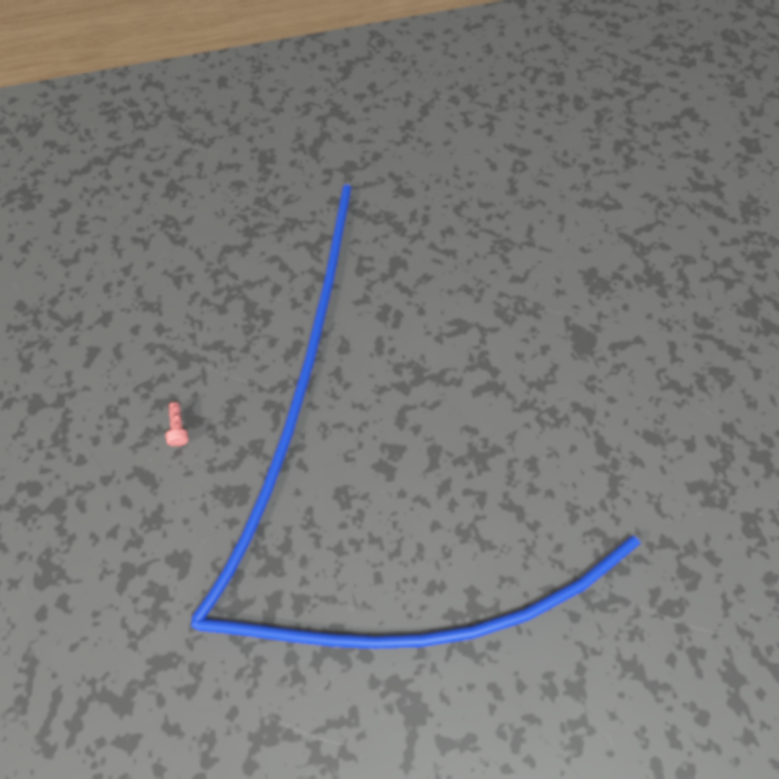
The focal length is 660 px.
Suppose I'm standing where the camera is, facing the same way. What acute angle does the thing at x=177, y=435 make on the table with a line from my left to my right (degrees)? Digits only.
77
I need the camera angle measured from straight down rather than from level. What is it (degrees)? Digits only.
26
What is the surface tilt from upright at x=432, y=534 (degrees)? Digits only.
90
